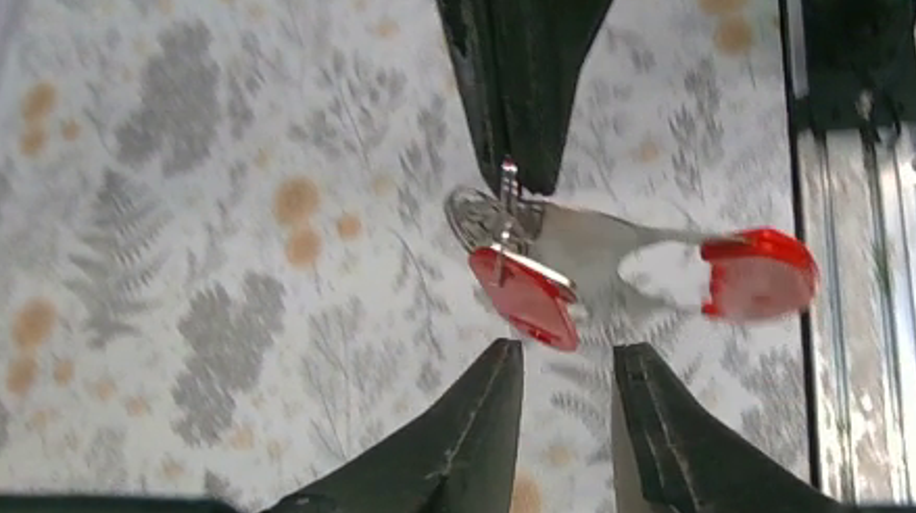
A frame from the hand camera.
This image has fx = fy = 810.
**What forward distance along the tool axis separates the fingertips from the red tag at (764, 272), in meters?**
0.041 m

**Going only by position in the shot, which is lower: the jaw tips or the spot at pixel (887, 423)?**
The spot at pixel (887, 423)

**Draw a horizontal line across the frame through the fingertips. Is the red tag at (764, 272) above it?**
Yes

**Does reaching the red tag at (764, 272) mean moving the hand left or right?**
Right

